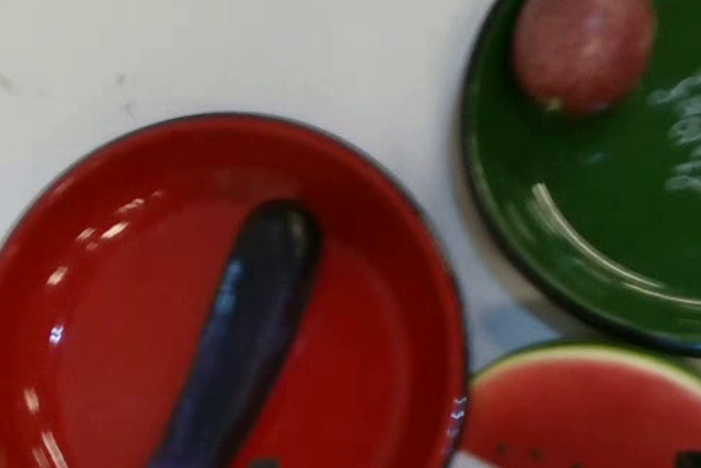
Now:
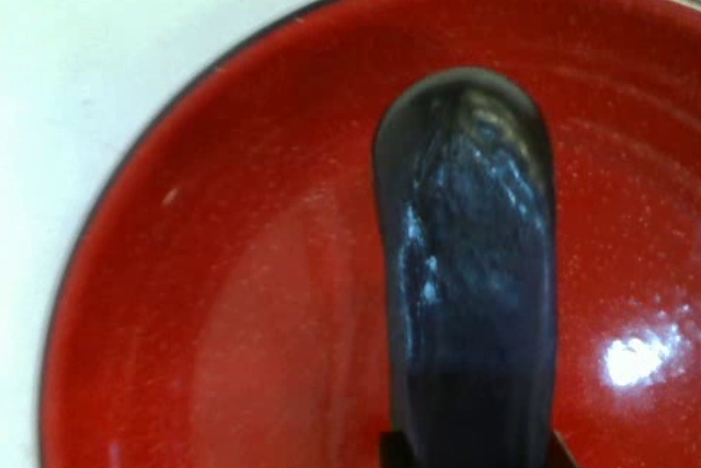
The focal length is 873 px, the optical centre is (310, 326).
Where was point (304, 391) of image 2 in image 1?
[132, 344]
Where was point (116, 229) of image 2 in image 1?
[32, 233]
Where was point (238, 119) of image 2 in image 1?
[111, 180]
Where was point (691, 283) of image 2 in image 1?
[350, 299]
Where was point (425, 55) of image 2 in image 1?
[217, 157]
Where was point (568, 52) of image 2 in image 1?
[289, 164]
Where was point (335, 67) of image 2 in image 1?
[167, 158]
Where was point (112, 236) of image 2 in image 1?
[29, 237]
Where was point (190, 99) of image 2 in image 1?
[83, 165]
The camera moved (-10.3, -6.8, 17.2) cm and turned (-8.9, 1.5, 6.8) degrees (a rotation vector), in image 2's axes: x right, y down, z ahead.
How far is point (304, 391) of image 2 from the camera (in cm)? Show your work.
In image 1: (132, 344)
Lens distortion: small
With the camera's turn undone = (132, 344) rotated by (8.9, -1.5, -6.8) degrees = (102, 230)
Parallax in x = 102 - 304 = -202 px
Pixels from centre = 102 - 310 = -208 px
Depth = (focal length * move right - pixels from centre * move ahead) / parallax = (873 * (-10.3) - (-208) * 17.2) / (-202) = (-8991.9 - (-3577.6)) / (-202) = -5414.3 / (-202) = 26.8 cm
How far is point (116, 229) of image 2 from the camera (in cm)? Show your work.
In image 1: (32, 233)
Lens distortion: small
With the camera's turn undone = (32, 233) rotated by (8.9, -1.5, -6.8) degrees = (-19, 128)
Parallax in x = -19 - 116 = -135 px
Pixels from centre = -19 - 310 = -329 px
Depth = (focal length * move right - pixels from centre * move ahead) / parallax = (873 * (-10.3) - (-329) * 17.2) / (-135) = (-8991.9 - (-5658.8)) / (-135) = -3333.1 / (-135) = 24.7 cm
